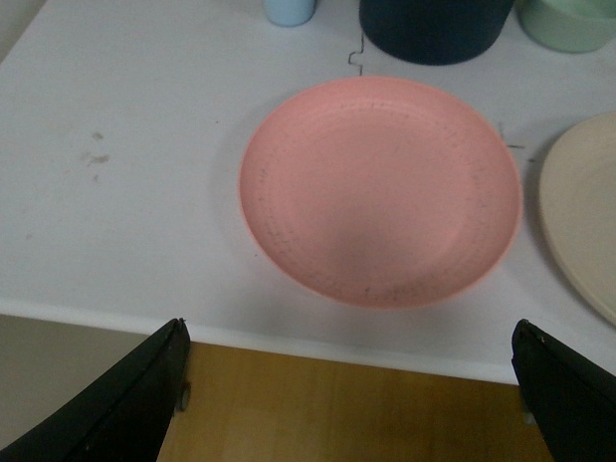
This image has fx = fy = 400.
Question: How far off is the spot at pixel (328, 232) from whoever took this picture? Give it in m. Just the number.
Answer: 0.327

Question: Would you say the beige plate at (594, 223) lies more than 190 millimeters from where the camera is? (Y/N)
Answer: Y

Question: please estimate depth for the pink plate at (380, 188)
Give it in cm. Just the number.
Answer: 34.7

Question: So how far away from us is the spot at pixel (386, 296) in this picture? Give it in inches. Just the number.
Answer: 11.5

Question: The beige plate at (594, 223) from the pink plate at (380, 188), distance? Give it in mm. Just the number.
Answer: 173

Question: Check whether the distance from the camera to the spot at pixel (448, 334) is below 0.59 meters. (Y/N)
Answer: Y

